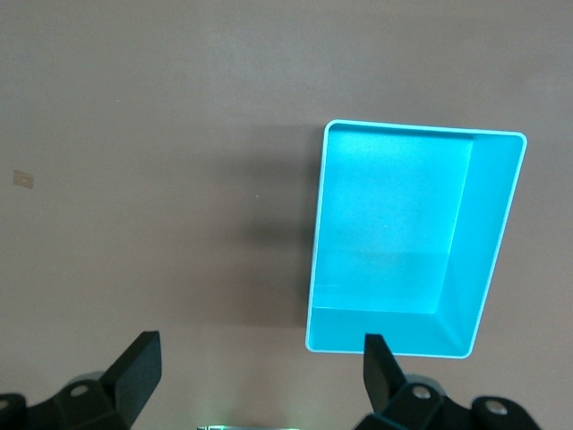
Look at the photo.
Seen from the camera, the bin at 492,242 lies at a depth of 45.3 cm.
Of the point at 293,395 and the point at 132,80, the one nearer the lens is the point at 132,80.
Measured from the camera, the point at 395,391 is 11.2 cm away.
